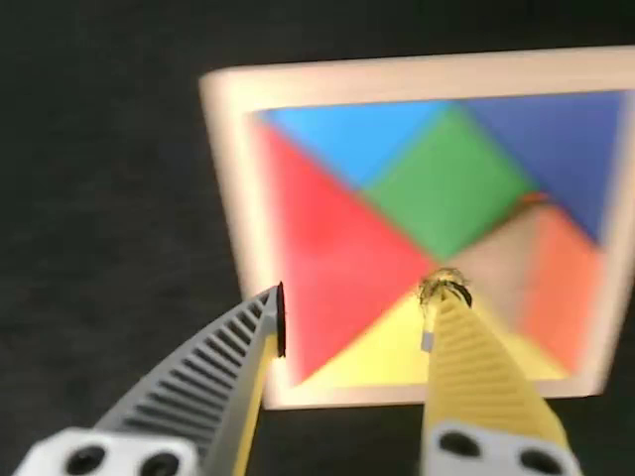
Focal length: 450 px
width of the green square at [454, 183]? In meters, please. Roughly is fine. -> roughly 0.03 m
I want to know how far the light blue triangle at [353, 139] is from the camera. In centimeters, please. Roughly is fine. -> The light blue triangle at [353, 139] sits about 12 cm away.
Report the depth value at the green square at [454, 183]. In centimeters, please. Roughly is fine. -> Around 13 cm.
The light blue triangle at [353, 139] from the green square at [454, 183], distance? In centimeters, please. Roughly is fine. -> approx 3 cm
